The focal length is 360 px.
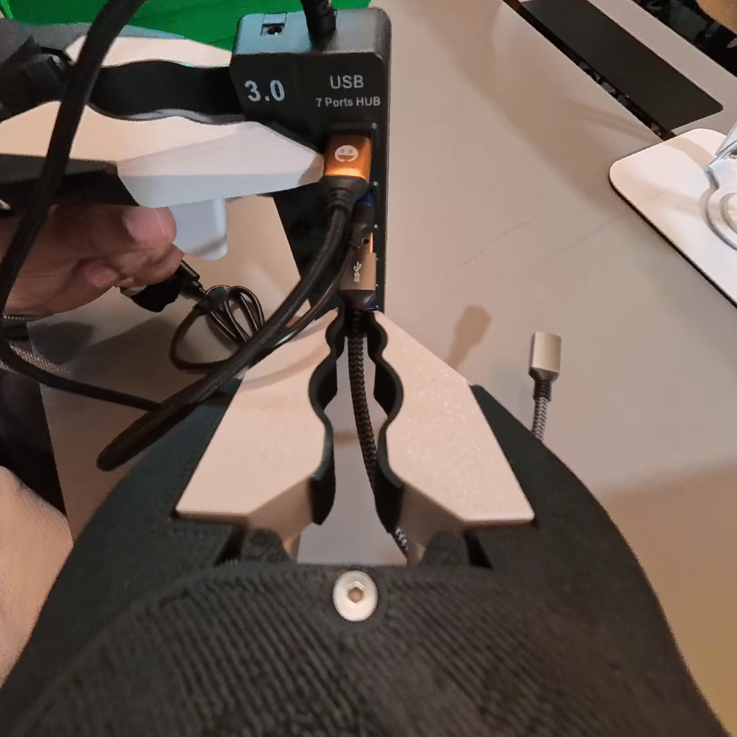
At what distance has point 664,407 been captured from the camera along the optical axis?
0.262m

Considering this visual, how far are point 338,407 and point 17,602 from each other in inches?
8.83

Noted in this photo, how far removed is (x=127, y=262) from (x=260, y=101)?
100 millimetres

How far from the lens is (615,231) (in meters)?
0.316

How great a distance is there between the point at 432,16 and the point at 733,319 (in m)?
0.447

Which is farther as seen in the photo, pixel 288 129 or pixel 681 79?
pixel 681 79

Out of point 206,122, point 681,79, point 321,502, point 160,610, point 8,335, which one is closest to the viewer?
point 160,610

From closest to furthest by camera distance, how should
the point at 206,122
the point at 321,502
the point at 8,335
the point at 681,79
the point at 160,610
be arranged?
the point at 160,610, the point at 321,502, the point at 206,122, the point at 8,335, the point at 681,79

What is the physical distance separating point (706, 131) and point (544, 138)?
0.180m

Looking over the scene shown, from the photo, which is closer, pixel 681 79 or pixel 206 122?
pixel 206 122

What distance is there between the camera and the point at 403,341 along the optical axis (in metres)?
0.112

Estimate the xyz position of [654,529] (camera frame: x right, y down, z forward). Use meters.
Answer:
(0.171, 0.095, 0.233)

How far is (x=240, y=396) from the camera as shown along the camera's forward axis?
89 mm

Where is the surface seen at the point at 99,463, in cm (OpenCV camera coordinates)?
(-7.9, 2.7, 10.7)

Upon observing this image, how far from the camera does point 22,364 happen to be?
140mm

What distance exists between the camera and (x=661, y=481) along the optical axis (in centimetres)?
24.3

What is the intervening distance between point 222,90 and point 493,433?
0.143 m

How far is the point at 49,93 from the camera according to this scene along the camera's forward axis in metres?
0.122

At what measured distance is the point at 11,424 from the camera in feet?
0.888

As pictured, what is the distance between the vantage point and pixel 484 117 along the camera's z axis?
1.154 feet

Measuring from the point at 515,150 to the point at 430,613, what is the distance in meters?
0.399

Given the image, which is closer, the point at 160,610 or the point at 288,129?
the point at 160,610

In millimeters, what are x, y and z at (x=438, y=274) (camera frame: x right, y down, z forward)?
(54, -74, 281)
